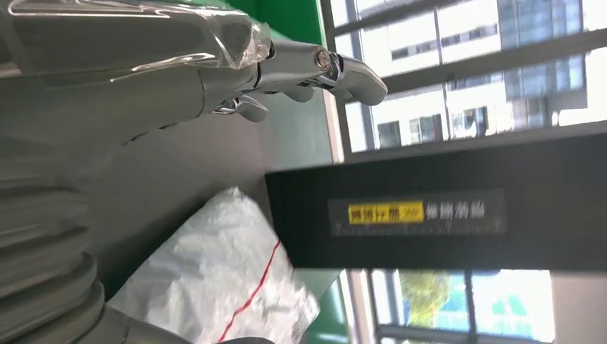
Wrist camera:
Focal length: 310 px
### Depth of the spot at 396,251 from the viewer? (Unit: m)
Around 0.374 metres.

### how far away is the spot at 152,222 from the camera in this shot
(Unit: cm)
The depth is 26.6 centimetres.

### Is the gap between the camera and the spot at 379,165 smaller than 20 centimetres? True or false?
False

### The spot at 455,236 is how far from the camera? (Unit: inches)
Roughly 13.6 inches.

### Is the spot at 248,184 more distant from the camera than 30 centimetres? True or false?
True

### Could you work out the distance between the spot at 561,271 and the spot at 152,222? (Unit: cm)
Roughly 39.9 centimetres.

